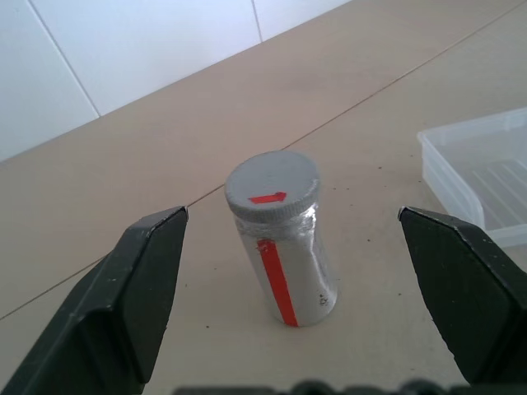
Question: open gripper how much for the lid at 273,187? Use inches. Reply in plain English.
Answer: A grasp on the lid at 273,187 requires a jaw opening of about 1.8 in.

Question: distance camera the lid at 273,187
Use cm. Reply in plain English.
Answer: The z-distance from the camera to the lid at 273,187 is 15.8 cm.

